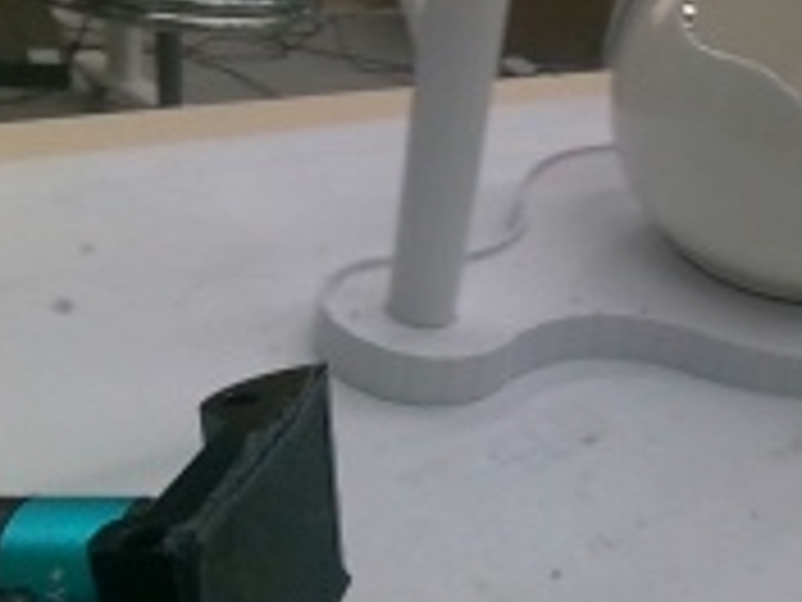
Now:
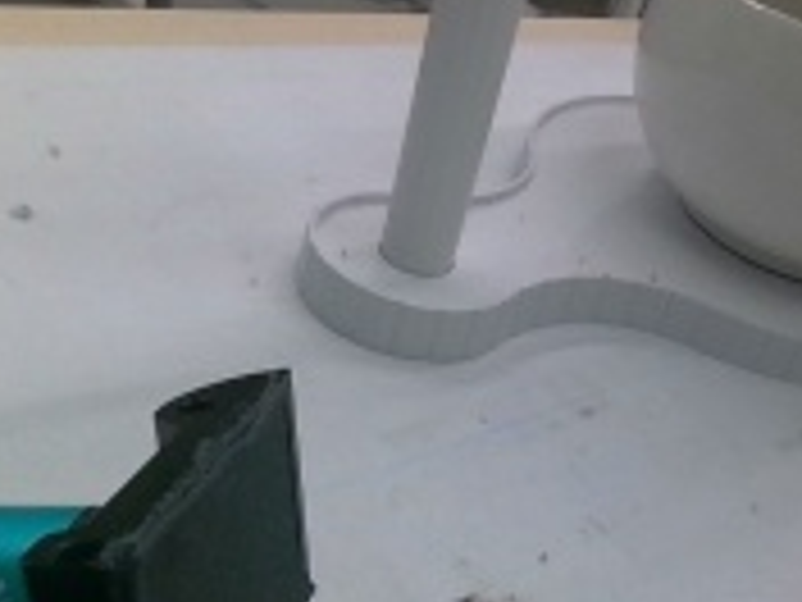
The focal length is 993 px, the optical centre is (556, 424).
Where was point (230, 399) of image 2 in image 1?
on the gripper
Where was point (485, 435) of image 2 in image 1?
[495, 468]
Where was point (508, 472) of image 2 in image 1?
[518, 499]
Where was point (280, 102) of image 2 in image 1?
[287, 182]
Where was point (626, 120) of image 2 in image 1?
[608, 167]
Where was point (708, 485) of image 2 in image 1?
[708, 497]
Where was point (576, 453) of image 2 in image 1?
[581, 478]
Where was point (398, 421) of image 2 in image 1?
[415, 462]
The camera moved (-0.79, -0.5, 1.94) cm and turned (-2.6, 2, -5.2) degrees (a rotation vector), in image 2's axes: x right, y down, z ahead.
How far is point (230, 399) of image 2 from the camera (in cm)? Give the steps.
Same point in image 1: it moves with the camera, so can't triangulate
Depth ≈ 9.6 cm
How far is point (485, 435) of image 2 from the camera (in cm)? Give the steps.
Same point in image 1: (495, 468)
Lens distortion: small
Corrected for the turn = (495, 468) rotated by (2.6, -2, 5.2) degrees = (459, 416)
Disparity in x = 459 - 485 = -26 px
Pixels from centre = 459 - 556 = -97 px
Depth = (focal length × move right - pixels from centre × move ahead) / disparity = (993 × (-0.79) - (-97) × 1.94) / (-26) = (-784.47 - (-188.18)) / (-26) = -596.29 / (-26) = 22.9 cm
